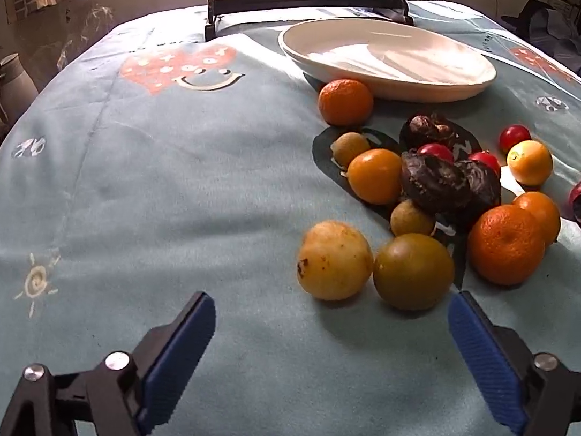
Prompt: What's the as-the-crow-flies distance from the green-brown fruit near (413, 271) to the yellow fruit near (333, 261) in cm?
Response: 3.7 cm

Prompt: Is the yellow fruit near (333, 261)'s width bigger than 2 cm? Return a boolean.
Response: True

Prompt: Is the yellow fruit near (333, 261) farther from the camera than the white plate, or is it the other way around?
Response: The white plate

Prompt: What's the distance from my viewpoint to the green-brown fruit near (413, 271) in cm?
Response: 14.7 cm

